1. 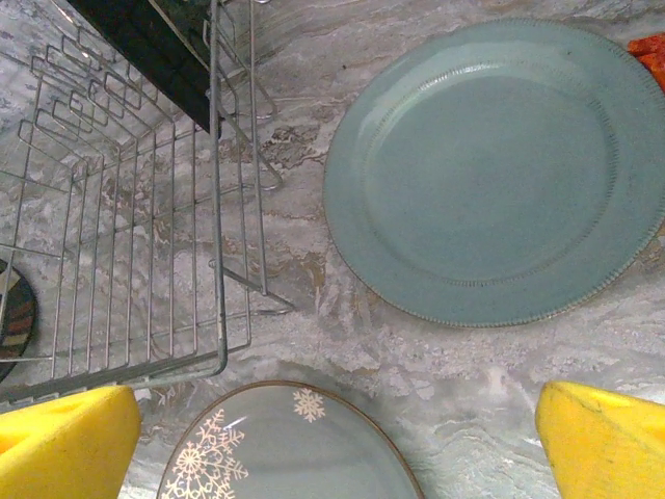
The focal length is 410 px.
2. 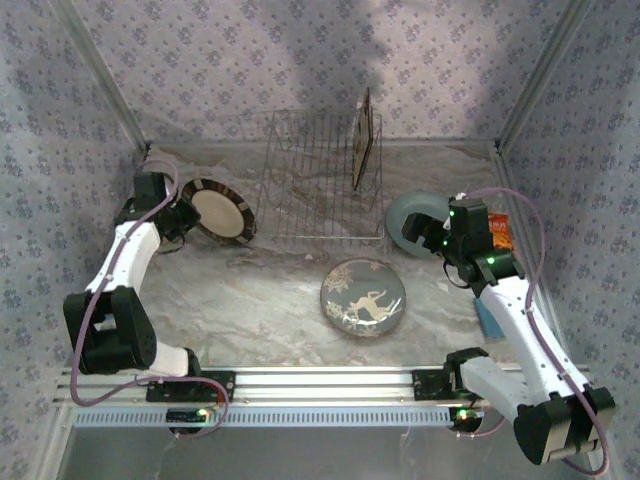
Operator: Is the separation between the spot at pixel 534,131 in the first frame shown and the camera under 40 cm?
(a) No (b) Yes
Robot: (b) Yes
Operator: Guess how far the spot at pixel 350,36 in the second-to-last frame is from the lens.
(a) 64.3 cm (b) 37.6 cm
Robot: (b) 37.6 cm
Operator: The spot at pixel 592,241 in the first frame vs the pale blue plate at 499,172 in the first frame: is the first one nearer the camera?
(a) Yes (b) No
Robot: (a) Yes
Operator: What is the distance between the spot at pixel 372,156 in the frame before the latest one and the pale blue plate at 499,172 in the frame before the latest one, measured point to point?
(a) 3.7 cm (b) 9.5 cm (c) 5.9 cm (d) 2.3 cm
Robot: (b) 9.5 cm
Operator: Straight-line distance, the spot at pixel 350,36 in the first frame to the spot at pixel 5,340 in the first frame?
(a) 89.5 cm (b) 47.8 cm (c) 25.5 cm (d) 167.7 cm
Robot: (b) 47.8 cm
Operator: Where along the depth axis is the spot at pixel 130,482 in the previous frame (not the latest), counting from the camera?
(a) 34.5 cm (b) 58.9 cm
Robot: (a) 34.5 cm
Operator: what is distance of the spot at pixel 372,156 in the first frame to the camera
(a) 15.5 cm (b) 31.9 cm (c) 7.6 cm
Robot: (b) 31.9 cm
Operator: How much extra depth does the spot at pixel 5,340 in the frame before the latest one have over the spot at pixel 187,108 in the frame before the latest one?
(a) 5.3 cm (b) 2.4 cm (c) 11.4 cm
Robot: (c) 11.4 cm
